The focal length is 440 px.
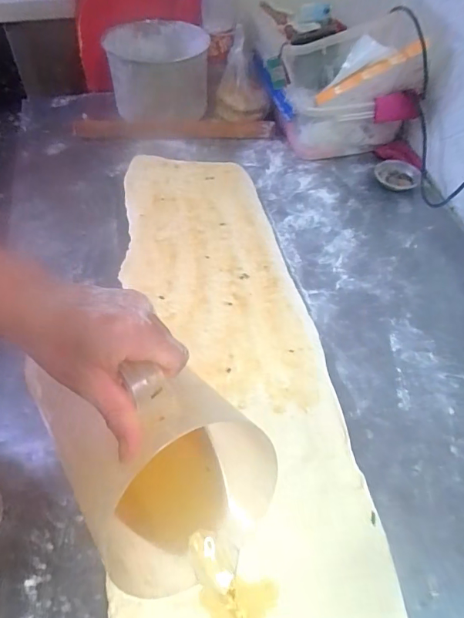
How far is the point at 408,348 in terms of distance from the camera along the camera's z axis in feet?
2.017

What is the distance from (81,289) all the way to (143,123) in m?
0.768

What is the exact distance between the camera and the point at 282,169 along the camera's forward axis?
2.810ft

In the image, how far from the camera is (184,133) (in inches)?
36.30

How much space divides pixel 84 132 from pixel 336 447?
0.805 m

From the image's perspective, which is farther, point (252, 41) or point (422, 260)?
point (252, 41)

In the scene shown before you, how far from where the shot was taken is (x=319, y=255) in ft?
2.387

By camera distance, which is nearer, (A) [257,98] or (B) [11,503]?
(B) [11,503]

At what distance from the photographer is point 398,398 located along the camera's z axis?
1.870 feet

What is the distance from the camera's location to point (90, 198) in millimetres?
814

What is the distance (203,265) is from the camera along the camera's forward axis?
2.292 feet

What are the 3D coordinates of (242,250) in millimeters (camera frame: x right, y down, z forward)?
(17, -97, 719)

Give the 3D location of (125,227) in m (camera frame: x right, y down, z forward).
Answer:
(-0.183, -0.139, 0.749)

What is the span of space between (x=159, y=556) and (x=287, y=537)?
0.176 m

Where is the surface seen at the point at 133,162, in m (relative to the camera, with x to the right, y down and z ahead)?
(-0.193, -0.288, 0.858)

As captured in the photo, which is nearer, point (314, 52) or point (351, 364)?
point (351, 364)

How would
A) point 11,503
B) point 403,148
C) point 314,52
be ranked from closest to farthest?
1. point 11,503
2. point 314,52
3. point 403,148

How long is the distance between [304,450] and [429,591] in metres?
0.177

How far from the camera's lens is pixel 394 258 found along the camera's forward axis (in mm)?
719

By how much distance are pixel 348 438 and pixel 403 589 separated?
0.509 feet

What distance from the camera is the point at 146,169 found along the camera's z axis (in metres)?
0.849

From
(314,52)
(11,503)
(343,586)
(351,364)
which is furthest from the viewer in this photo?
(314,52)

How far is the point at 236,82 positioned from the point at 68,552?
871mm
